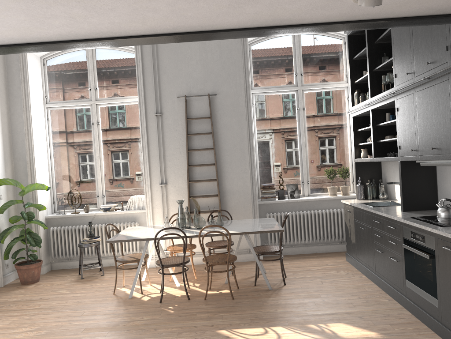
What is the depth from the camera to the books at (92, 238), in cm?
629.3
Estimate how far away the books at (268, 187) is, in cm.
680.1
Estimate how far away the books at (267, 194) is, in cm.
680.7
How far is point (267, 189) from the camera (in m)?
6.792
